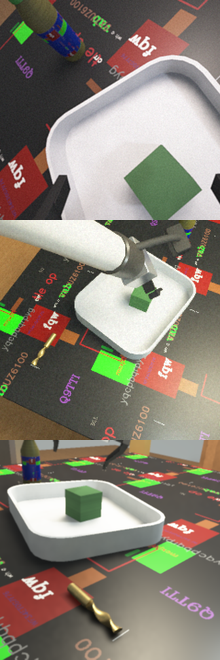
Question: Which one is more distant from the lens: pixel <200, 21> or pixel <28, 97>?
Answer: Pixel <28, 97>

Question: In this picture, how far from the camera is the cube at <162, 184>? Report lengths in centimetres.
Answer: 14.0 centimeters

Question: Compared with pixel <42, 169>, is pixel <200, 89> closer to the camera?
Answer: Yes

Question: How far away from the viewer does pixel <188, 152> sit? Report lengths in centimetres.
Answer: 18.3 centimeters

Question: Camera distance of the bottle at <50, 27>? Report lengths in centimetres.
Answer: 22.4 centimeters

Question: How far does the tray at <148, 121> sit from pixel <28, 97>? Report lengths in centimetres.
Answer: 25.5 centimeters

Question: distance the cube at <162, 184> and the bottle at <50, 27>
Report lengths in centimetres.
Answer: 25.4 centimeters

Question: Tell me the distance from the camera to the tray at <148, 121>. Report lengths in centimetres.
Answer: 21.2 centimeters

